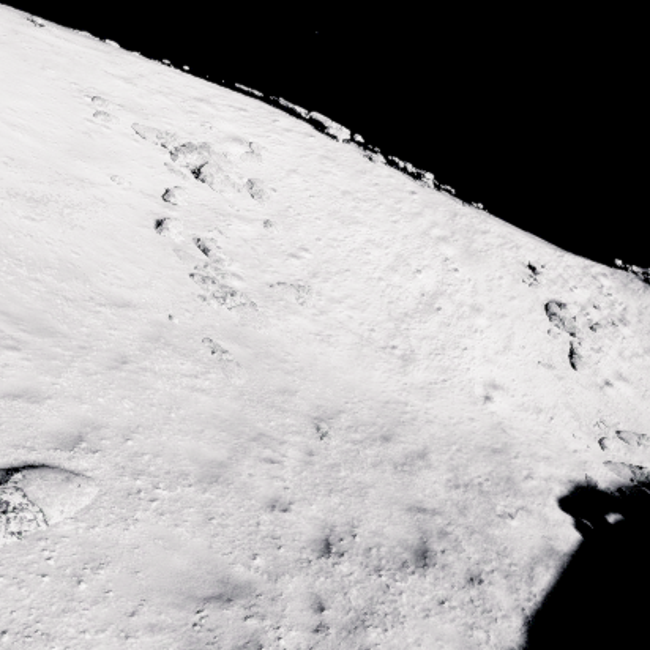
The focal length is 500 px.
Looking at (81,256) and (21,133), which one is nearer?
(81,256)

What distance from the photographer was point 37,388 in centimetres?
833

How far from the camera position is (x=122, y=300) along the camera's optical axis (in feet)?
40.4

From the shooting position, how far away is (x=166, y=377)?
1066 centimetres

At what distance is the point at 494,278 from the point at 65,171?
21064mm

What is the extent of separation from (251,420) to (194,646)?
5.71 meters

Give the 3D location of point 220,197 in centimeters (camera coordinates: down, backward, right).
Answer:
(-488, -2067, -395)

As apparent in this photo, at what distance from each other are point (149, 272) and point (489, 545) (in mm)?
10886

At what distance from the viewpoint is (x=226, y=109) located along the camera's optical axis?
27.7m

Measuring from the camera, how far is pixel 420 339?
800 inches

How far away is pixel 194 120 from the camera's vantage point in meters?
24.5

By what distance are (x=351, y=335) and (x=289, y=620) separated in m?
12.2

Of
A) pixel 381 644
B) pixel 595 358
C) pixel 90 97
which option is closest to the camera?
pixel 381 644

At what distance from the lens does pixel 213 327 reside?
1349 cm

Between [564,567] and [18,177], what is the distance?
53.9 ft

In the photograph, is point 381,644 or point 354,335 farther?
point 354,335

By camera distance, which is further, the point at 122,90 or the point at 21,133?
the point at 122,90

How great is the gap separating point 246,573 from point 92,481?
237cm

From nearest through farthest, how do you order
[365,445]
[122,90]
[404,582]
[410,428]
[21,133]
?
[404,582] < [365,445] < [410,428] < [21,133] < [122,90]

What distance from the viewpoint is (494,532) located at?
448 inches

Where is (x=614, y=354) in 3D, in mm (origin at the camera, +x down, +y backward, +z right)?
(1596, -25864, 15886)

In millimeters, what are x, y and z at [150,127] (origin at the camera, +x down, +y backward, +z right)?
(-7724, -21451, -6701)

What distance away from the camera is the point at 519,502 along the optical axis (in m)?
13.3
